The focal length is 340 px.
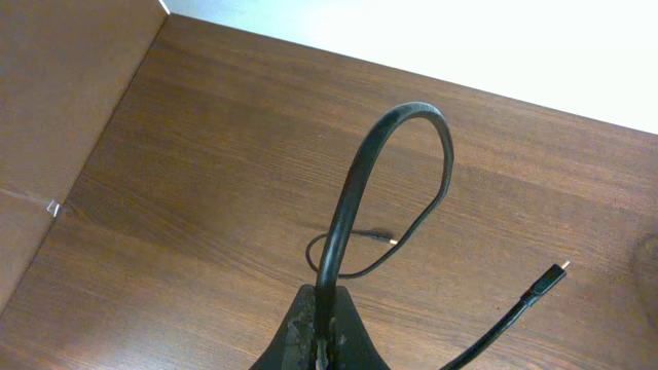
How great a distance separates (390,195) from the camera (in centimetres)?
54.2

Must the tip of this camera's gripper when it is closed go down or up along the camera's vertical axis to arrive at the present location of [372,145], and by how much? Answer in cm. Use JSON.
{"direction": "up", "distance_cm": 4.5}

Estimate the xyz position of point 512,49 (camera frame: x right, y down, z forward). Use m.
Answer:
(0.269, -0.202, 0.490)

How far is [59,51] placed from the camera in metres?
0.477

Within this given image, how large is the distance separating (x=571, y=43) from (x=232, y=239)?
56.3 centimetres

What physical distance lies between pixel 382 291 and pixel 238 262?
0.226 meters

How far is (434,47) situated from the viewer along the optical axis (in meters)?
0.537

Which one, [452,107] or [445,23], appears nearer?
[445,23]

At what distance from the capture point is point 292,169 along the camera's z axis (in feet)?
1.838

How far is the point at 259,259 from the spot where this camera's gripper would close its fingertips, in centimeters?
44.3

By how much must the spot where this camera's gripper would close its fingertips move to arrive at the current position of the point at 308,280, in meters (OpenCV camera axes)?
(-0.032, 0.109, 0.411)

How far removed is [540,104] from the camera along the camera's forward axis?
1.907ft

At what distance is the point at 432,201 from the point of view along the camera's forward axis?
20.83 inches

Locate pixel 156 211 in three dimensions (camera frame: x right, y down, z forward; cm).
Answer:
(-28.5, 4.1, 54.5)

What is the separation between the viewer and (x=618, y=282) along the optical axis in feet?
1.618

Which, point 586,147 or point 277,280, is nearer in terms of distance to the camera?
point 277,280

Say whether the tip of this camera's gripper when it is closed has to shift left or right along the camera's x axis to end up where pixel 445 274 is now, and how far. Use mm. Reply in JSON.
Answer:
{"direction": "right", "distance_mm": 175}

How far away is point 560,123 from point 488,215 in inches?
8.52

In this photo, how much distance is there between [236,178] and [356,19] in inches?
12.71

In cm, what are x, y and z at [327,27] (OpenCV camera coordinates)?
(-0.5, -27.2, 57.0)

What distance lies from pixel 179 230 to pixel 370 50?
1.465 ft

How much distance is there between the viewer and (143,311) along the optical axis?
49.9cm

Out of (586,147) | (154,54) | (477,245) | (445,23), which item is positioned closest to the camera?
(445,23)

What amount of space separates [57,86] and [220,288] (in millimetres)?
384

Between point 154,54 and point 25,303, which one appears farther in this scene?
point 154,54

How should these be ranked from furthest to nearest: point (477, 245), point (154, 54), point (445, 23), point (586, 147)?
1. point (154, 54)
2. point (586, 147)
3. point (477, 245)
4. point (445, 23)

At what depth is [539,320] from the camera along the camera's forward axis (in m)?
0.481
